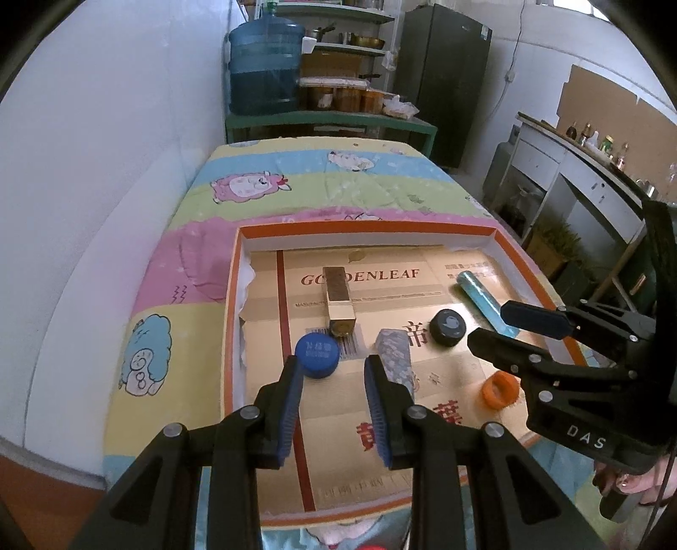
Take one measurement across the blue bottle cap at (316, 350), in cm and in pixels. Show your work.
Real span ≈ 3.0 cm
Endpoints: (308, 333), (329, 375)
Span in pixels = sqrt((329 - 308)^2 + (375 - 333)^2) = 47 px
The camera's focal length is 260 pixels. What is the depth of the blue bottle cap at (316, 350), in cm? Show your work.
Distance from the camera = focal length * real span / span in pixels = 260 * 3.0 / 47 = 16.6 cm
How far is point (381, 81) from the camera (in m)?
1.463
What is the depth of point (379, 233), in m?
0.255
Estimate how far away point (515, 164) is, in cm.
104.2
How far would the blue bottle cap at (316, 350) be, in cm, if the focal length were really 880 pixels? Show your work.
Distance from the camera = focal length * real span / span in pixels = 880 * 3.0 / 47 = 56.2 cm
